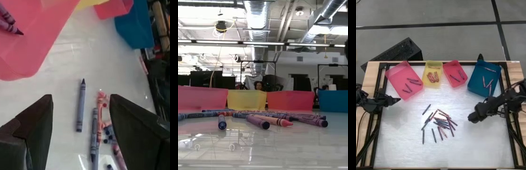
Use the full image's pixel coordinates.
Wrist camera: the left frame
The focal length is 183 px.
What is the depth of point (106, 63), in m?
0.456
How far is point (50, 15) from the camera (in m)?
0.239
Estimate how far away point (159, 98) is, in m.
0.792
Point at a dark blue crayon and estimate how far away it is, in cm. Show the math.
Position in the image: (80, 105)
Endpoints: (78, 132), (83, 79)
Span in the image = sqrt((83 - 78)^2 + (132 - 79)^2) = 53 px
Actual span ≈ 9.2 cm
Depth = focal length * actual span / span in the image = 183 * 9.2 / 53 = 31.8 cm
